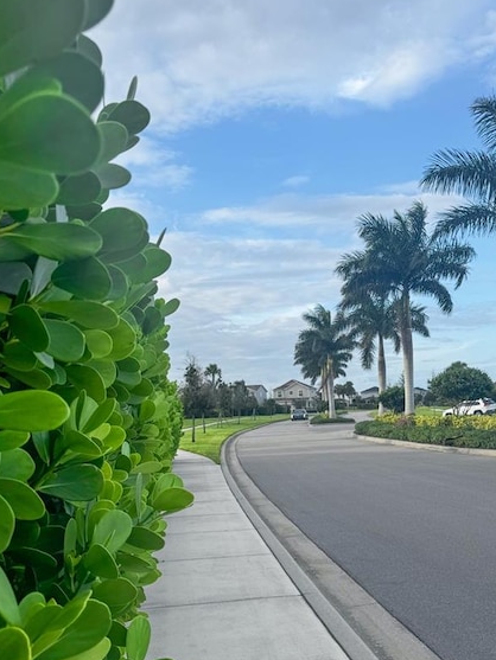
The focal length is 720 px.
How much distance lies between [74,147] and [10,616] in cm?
58

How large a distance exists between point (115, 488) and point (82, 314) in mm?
615

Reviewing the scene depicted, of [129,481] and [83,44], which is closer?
[83,44]

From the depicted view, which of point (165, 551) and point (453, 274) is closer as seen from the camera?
point (165, 551)

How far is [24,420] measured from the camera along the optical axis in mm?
931

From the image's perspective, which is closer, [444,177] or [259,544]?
[259,544]

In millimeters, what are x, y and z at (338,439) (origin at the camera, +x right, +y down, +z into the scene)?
(4274, 5148, 33315)

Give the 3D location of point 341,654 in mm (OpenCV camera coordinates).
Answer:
(587, 2054, 4345)

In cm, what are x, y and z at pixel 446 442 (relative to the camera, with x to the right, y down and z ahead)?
(668, 379, 2363)

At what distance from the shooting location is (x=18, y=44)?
28.0 inches

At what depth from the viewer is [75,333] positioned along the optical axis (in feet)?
3.91

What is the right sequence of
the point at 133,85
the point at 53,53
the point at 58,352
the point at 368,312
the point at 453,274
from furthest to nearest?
the point at 368,312 > the point at 453,274 > the point at 133,85 > the point at 58,352 > the point at 53,53

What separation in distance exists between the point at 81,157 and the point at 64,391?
834 mm

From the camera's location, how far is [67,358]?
119 centimetres

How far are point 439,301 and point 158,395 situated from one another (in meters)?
29.9

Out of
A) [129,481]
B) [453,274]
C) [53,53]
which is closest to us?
[53,53]

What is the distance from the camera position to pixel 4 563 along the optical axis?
1362mm

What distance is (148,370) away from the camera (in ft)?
9.39

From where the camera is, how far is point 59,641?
3.06 feet

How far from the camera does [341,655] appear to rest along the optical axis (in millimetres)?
4322

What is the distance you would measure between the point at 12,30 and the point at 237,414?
78.2 metres

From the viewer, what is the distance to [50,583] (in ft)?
4.61

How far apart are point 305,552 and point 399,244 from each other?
2603cm
